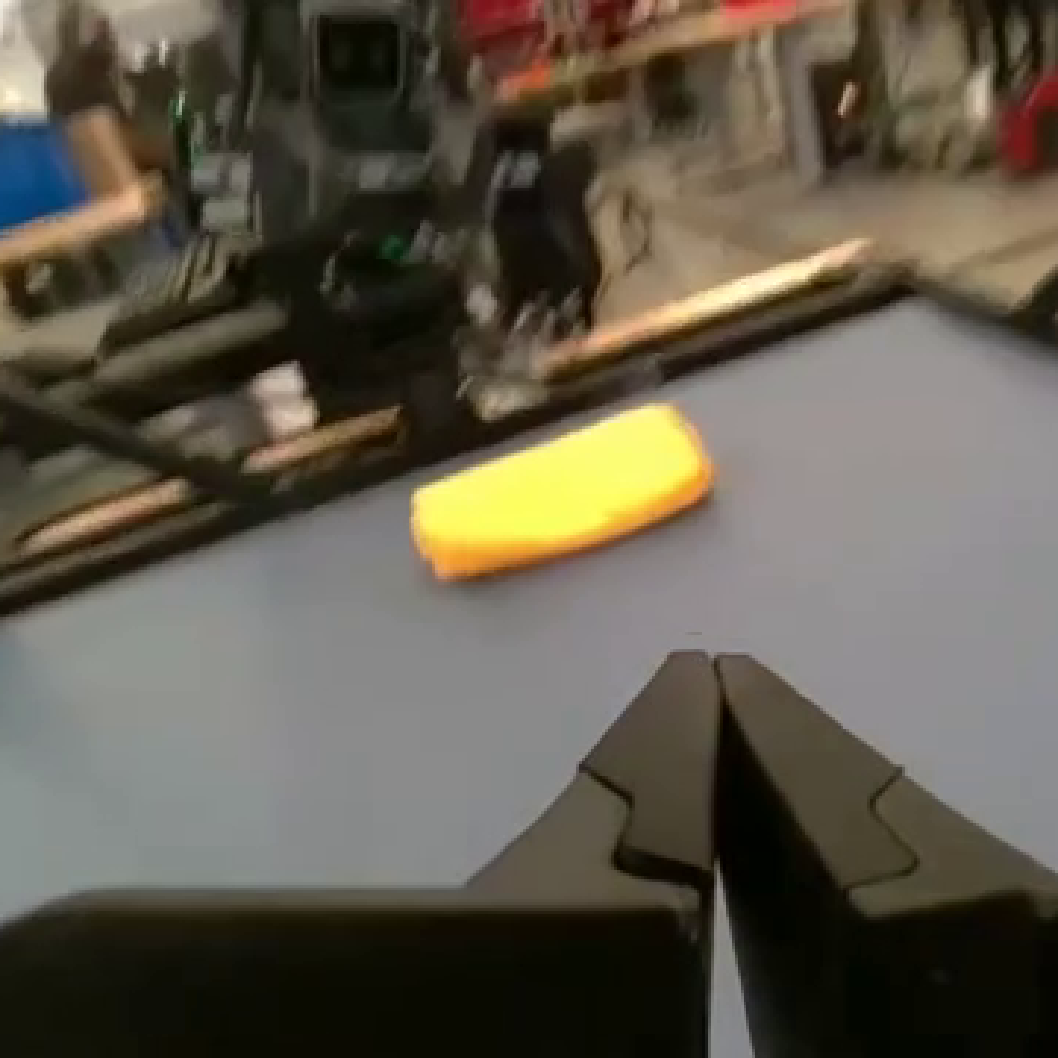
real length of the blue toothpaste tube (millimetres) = no blue toothpaste tube in view
